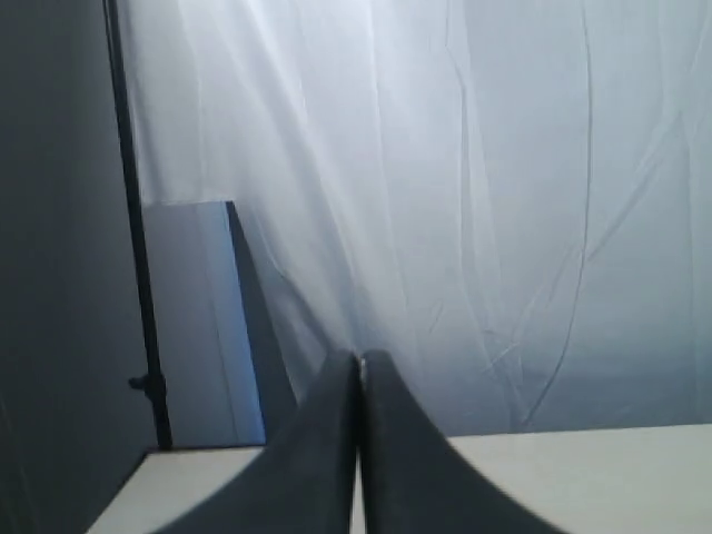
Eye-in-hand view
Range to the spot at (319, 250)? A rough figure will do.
around 82 centimetres
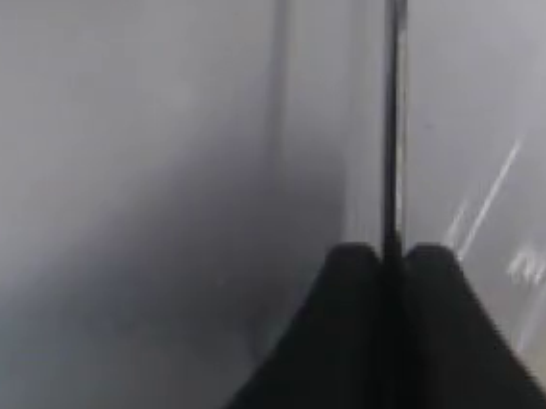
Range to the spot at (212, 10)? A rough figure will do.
around 11 centimetres
